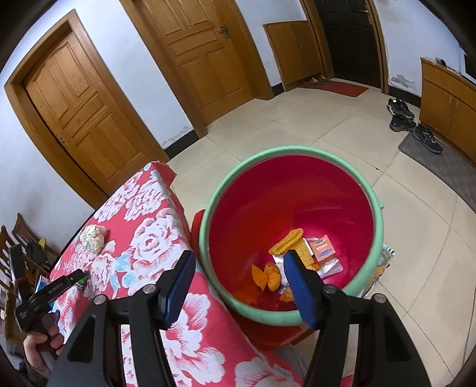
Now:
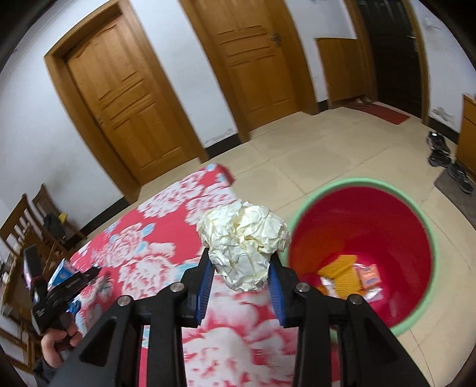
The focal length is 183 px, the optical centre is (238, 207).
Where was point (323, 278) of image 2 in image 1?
[274, 257]
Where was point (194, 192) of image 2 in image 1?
[132, 192]
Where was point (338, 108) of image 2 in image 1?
[293, 89]
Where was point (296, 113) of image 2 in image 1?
[250, 101]
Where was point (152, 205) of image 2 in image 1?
[104, 211]
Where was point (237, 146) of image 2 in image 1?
[195, 142]
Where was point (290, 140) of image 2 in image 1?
[245, 128]
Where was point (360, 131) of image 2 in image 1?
[316, 108]
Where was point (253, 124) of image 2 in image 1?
[209, 118]
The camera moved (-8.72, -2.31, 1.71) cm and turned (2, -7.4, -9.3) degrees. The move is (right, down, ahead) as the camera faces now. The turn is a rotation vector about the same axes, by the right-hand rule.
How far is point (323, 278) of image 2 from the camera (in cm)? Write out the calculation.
Same point in image 1: (274, 257)
Lens distortion: too large to triangulate
Depth ~ 37.4 cm
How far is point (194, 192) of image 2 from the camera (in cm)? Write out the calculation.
Same point in image 1: (132, 192)
Lens distortion: too large to triangulate
Depth ~ 36.1 cm
